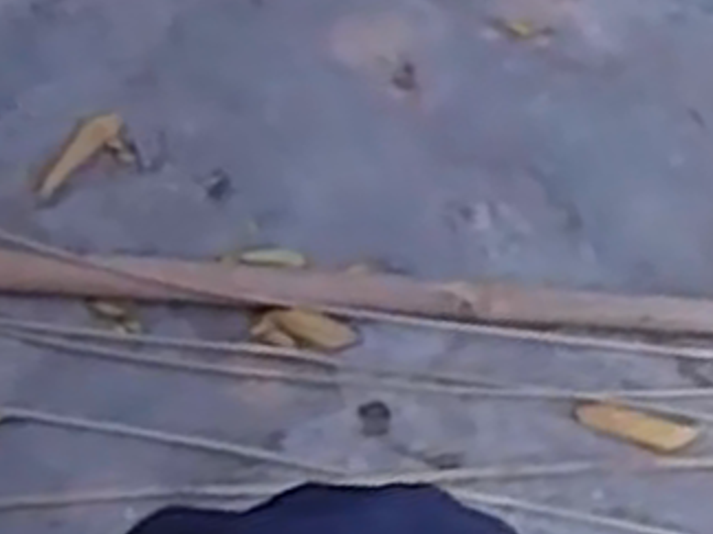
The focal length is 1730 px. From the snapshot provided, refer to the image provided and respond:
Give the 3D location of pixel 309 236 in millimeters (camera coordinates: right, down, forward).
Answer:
(-35, -23, 1307)

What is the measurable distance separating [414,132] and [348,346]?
213 millimetres

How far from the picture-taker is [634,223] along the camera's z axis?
4.328 feet

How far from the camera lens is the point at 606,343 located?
1.22 meters

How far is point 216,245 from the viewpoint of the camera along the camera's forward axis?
51.37 inches

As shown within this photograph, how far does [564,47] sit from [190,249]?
0.36 m

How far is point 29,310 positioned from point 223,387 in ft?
0.52

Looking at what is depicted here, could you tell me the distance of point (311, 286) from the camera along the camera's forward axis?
125.7 cm

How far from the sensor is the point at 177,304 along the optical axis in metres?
1.26

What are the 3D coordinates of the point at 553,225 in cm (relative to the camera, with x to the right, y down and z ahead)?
(15.2, -3.2, 132.2)

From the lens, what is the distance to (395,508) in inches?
20.29

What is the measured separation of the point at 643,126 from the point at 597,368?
24.3cm

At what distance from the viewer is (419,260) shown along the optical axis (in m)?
1.30

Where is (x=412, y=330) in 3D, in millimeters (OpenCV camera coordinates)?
(40, 46, 1237)

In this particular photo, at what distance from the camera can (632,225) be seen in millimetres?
1318

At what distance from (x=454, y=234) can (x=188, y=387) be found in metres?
0.24

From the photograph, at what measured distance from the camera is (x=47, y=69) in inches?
55.45

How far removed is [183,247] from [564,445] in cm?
32.5
